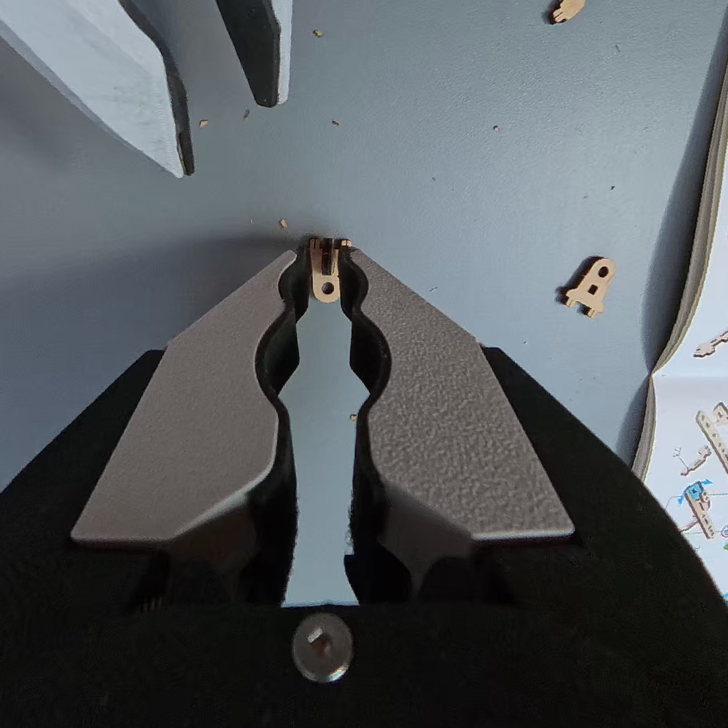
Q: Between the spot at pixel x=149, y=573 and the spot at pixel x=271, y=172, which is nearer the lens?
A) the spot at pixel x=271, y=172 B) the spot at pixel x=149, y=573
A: B) the spot at pixel x=149, y=573
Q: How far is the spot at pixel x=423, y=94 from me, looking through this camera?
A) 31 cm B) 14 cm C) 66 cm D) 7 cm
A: B) 14 cm
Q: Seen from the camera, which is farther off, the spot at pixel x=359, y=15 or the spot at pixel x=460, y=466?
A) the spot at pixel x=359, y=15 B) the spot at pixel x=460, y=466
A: A) the spot at pixel x=359, y=15
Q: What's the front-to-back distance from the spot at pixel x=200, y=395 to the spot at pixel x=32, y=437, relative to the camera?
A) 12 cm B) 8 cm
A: B) 8 cm
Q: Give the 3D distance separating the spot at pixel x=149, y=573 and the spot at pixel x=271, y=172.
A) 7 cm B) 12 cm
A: B) 12 cm
